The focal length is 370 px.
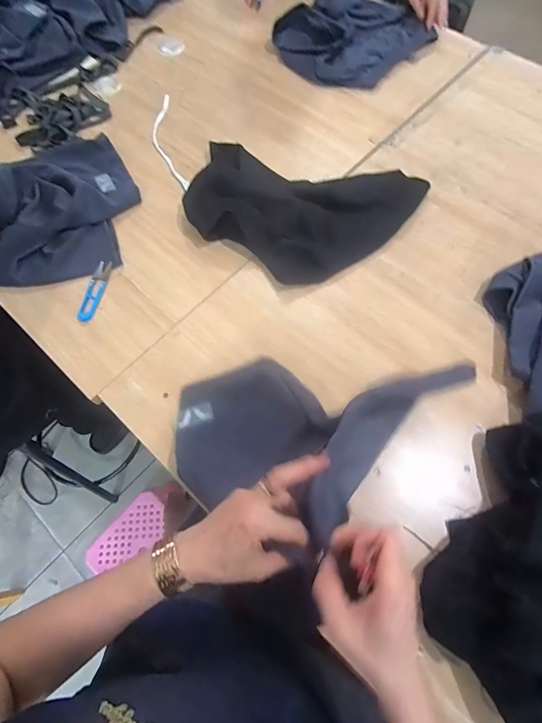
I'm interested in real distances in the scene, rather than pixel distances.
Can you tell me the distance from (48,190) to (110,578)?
0.686m

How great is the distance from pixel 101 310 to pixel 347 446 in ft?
1.556

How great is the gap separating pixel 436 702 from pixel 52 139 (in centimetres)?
112.8

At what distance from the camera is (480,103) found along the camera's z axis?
800 mm

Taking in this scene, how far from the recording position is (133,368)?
58.9 centimetres

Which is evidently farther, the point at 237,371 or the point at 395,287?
the point at 395,287

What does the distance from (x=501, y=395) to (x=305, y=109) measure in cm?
70.0

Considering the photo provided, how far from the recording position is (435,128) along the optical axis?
77.8cm

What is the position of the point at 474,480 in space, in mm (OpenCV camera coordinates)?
(279, 163, 508)

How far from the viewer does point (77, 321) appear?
0.622 m

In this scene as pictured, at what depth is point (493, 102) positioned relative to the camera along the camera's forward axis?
31.49 inches

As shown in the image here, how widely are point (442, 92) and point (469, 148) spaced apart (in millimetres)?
177

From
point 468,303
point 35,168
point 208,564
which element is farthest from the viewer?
point 35,168

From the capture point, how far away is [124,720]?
0.706 ft

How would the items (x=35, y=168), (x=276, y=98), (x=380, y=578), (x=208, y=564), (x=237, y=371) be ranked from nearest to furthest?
(x=380, y=578), (x=208, y=564), (x=237, y=371), (x=35, y=168), (x=276, y=98)

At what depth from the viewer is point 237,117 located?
790 mm

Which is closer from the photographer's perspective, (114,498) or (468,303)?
(468,303)

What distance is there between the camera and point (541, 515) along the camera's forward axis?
1.334 ft

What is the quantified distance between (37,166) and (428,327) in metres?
0.788

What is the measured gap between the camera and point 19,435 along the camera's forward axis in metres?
0.694

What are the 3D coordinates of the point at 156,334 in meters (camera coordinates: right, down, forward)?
(-0.188, -0.044, 0.610)

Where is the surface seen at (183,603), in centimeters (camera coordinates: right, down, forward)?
(-10.3, 28.5, 43.6)

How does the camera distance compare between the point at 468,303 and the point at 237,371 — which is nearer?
the point at 237,371
